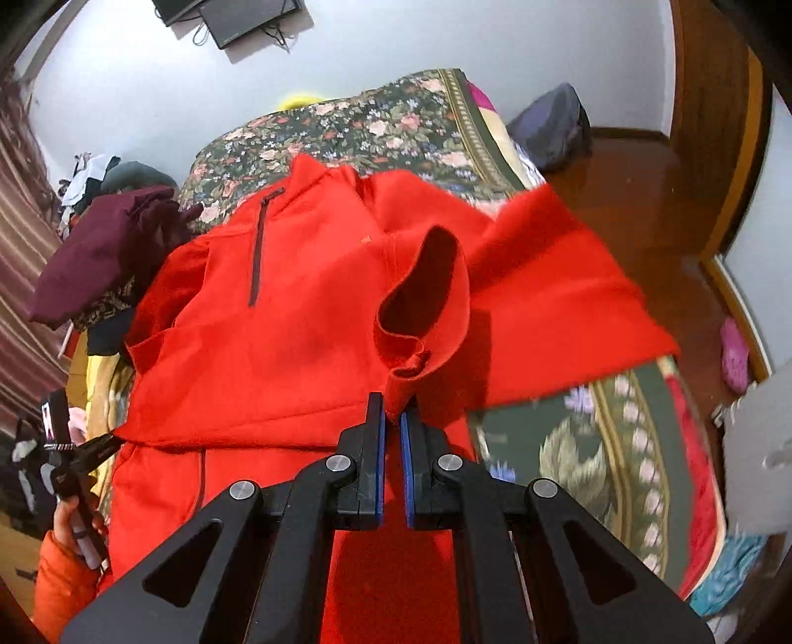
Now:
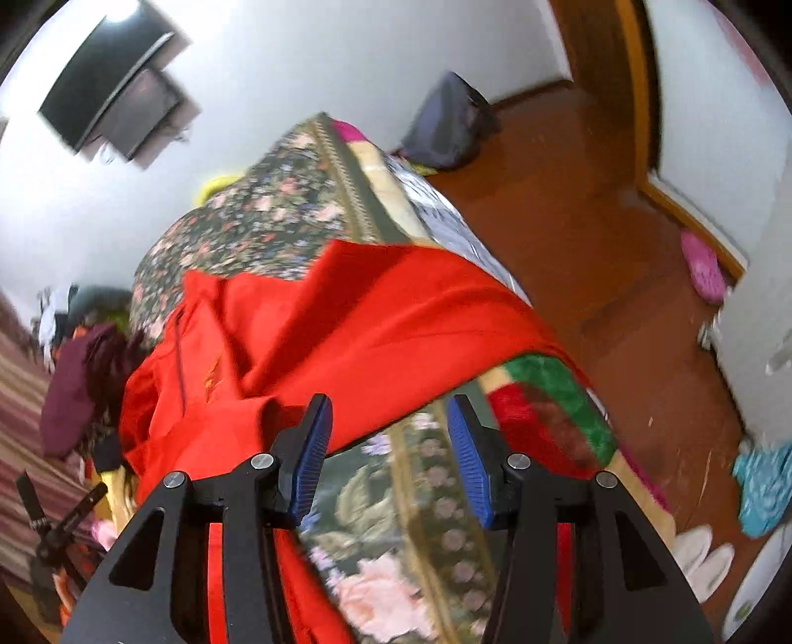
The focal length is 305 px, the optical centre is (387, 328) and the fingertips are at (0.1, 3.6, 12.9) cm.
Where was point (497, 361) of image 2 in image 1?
[663, 353]
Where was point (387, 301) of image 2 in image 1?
[566, 265]
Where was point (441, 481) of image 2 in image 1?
[644, 445]
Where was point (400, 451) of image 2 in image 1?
[604, 408]
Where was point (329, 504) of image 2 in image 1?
[529, 457]
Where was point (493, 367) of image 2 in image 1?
[662, 357]
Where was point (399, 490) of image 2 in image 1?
[609, 447]
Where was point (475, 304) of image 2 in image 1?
[632, 299]
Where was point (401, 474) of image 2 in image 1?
[608, 432]
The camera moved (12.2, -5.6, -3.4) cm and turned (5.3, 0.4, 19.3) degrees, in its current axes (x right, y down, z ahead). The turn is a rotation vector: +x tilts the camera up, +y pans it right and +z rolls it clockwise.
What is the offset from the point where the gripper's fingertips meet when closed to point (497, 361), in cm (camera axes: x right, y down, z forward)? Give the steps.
In image 1: (663, 353)
Lens distortion: too large to triangulate
Estimated depth ≈ 18.6 cm
Right of the camera ≈ 7.1 cm
Down from the camera ≈ 2.1 cm
From the fingertips = (right, down, depth) - fingertips = (7.1, 2.1, 18.6) - (0.1, 3.6, 12.9) = (7.0, -1.5, 5.7) cm
Would the fingertips close on that exact spot? no
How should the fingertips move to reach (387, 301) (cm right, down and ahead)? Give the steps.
In image 1: (566, 265)
Lens distortion: too large to triangulate
Estimated depth ≈ 24.9 cm
Right of the camera = (x - centre x) × depth / focal length = (387 - 387) × 24.9 / 305 = 0.0 cm
Down from the camera = (y - centre y) × depth / focal length = (301 - 328) × 24.9 / 305 = -2.2 cm
From the fingertips = (right, down, depth) - fingertips = (0.0, -2.2, 24.9) - (0.1, 3.6, 12.9) = (-0.1, -5.8, 12.0) cm
Would the fingertips close on that exact spot? no
